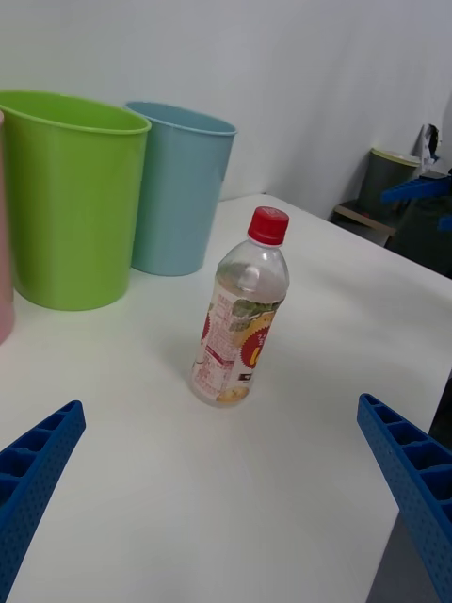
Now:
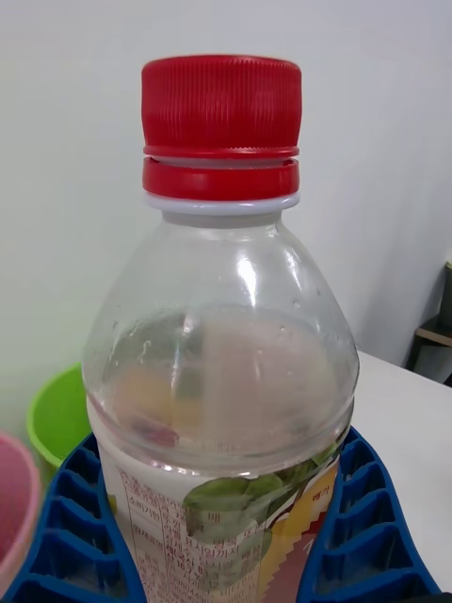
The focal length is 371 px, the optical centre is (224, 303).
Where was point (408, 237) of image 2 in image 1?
[335, 103]
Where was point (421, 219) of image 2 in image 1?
[350, 88]
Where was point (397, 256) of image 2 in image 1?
[323, 120]
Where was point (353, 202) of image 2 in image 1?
[283, 41]
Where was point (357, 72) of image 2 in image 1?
out of view
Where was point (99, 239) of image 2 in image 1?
out of view
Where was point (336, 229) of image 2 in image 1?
[264, 65]
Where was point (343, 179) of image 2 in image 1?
[274, 11]
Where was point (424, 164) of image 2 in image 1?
[359, 26]
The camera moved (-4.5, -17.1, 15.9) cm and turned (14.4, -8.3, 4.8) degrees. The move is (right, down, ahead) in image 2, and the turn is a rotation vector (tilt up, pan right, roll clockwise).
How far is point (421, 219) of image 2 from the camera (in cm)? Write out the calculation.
In image 1: (350, 88)
Lens distortion: small
With the camera's turn undone = (350, 88) rotated by (-14.4, 8.3, -4.8) degrees = (382, 180)
Disparity in x = 382 - 421 = -39 px
Pixels from centre = 382 - 224 = 158 px
Depth = (focal length * move right - pixels from centre * move ahead) / disparity = (371 * (-4.5) - 158 * 15.9) / (-39) = (-1669.5 - 2512.2) / (-39) = -4181.7 / (-39) = 107.2 cm
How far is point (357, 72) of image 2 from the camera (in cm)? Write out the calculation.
In image 1: out of view, so can't triangulate
Estimated depth ~ 61.4 cm
